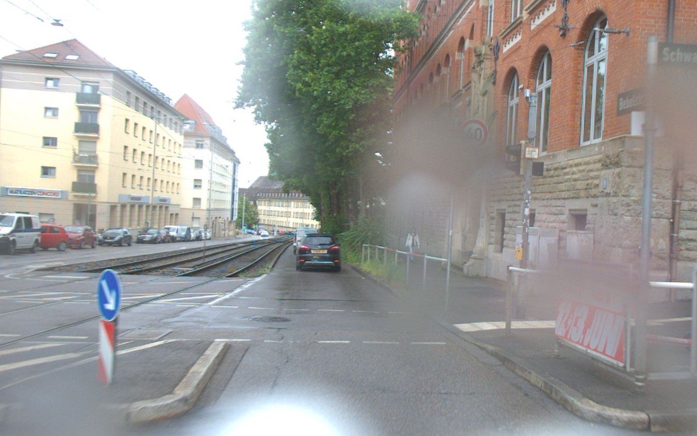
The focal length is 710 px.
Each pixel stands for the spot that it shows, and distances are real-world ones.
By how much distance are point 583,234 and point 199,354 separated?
968cm

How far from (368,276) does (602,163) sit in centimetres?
1158

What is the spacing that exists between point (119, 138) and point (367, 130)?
4436 centimetres

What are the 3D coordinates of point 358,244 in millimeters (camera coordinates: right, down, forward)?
(510, 1277, 36058)

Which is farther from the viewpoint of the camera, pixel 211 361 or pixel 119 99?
pixel 119 99

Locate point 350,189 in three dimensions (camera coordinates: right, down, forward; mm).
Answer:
(173, -1854, 48286)

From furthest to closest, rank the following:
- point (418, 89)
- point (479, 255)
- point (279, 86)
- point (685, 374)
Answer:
point (418, 89) > point (279, 86) > point (479, 255) > point (685, 374)

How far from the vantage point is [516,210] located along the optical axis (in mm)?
21017

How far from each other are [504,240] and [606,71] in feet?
25.2

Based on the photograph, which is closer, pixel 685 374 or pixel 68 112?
pixel 685 374

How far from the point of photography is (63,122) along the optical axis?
7022 cm

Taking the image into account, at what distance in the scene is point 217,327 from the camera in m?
10.9

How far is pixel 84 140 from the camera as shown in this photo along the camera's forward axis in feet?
231

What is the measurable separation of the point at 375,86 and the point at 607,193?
23.0 meters

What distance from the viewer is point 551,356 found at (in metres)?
8.11

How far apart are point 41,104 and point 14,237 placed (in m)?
38.8

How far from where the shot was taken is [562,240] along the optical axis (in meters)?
17.0

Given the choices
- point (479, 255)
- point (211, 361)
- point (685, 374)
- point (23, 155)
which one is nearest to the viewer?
point (685, 374)

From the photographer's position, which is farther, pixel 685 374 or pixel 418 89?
pixel 418 89

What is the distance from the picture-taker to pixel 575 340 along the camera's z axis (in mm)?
7537

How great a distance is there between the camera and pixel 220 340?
8518mm

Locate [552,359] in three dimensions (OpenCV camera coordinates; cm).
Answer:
(227, 150, 784)

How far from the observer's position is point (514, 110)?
2306cm
